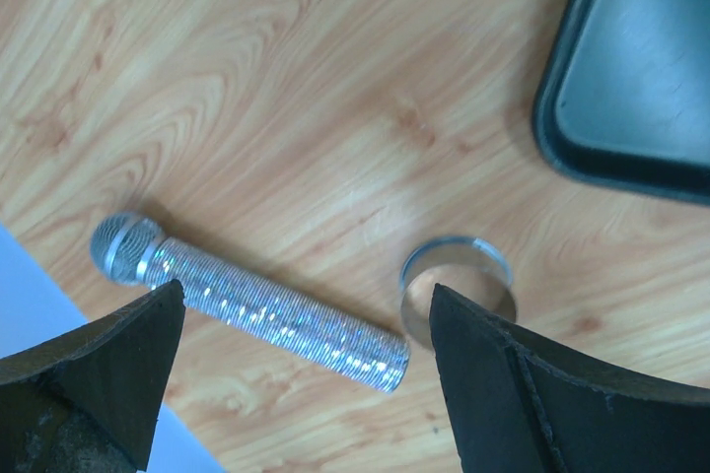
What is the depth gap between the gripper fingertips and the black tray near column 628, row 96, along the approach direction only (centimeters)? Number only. 12
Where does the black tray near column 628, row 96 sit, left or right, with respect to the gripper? right
